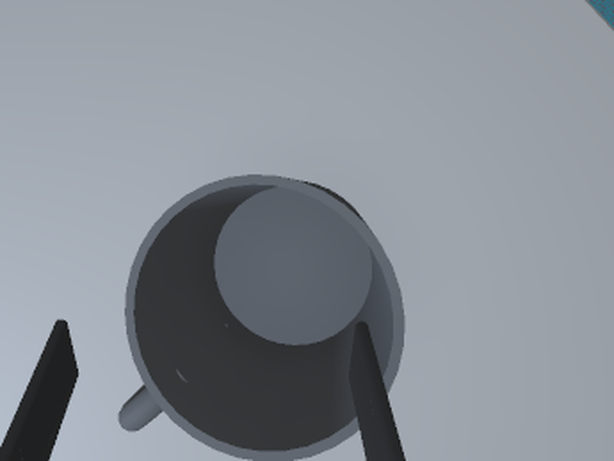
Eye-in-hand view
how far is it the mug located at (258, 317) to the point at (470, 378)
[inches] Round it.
4 inches.
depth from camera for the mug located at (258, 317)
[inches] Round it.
10 inches.
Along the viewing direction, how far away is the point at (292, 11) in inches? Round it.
10 inches.
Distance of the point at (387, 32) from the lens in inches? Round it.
10 inches.
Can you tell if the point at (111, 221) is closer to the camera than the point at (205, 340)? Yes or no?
No.
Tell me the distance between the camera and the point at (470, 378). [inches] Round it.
10 inches.
